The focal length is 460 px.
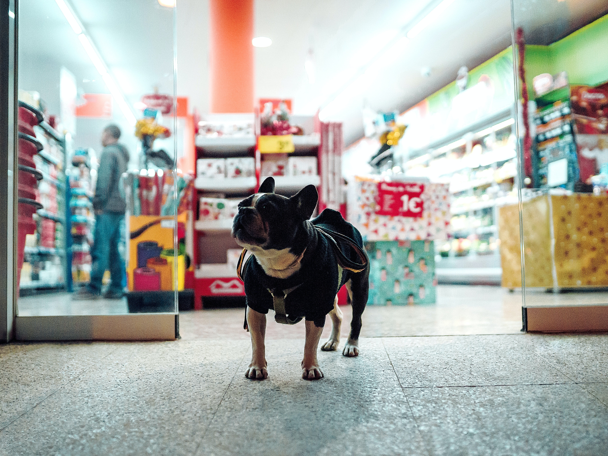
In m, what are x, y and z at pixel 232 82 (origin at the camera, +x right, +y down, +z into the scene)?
(-0.92, -1.87, 5.94)

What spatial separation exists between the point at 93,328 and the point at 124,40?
2.10 metres

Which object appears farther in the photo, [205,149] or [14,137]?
[205,149]

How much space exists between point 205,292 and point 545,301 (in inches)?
103

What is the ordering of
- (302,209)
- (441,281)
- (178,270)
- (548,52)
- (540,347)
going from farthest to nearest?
1. (441,281)
2. (178,270)
3. (548,52)
4. (540,347)
5. (302,209)

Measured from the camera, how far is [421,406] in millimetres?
1211

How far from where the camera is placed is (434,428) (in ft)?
3.47

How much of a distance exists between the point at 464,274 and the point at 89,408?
21.3 ft

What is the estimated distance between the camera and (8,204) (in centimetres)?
225

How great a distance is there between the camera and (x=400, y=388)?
137 cm

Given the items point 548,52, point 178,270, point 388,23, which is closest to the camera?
point 548,52

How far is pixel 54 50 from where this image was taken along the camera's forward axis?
312 centimetres

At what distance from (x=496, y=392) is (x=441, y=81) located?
716cm

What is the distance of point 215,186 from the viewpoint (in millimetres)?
4047

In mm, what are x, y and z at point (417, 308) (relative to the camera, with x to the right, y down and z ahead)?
(881, 624, 3534)

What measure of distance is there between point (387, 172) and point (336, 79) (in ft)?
13.7

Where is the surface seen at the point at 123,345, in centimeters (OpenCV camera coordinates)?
(-85, 55, 218)

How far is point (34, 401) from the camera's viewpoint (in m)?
1.35

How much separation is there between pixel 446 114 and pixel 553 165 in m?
3.55

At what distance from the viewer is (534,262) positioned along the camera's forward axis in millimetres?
3906

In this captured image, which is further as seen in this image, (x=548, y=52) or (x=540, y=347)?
(x=548, y=52)

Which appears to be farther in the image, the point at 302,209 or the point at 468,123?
the point at 468,123

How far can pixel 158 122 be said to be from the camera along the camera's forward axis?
12.3 ft
